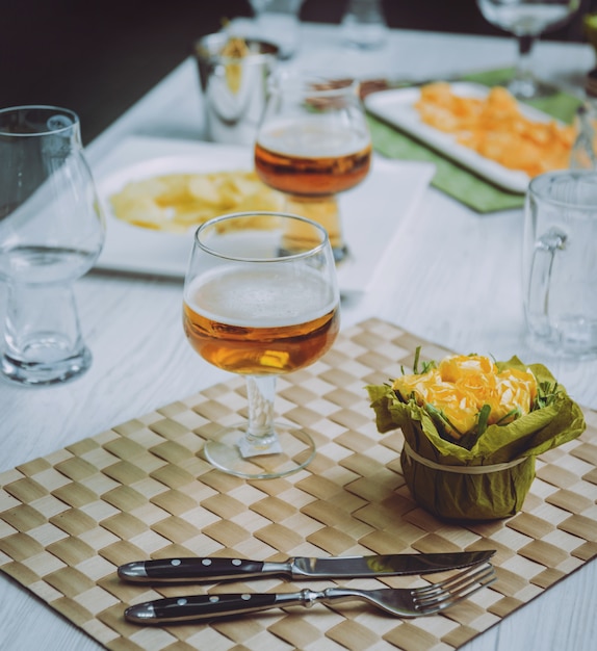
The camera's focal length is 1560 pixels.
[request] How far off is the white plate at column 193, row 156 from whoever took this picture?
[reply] 1448 mm
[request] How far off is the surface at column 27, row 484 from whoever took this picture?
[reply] 947 mm
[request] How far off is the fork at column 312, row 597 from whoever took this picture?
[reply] 843 mm
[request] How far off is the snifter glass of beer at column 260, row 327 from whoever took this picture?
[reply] 900 mm
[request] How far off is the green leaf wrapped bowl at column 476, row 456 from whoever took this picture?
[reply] 877 mm
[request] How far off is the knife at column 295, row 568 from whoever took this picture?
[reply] 864 mm
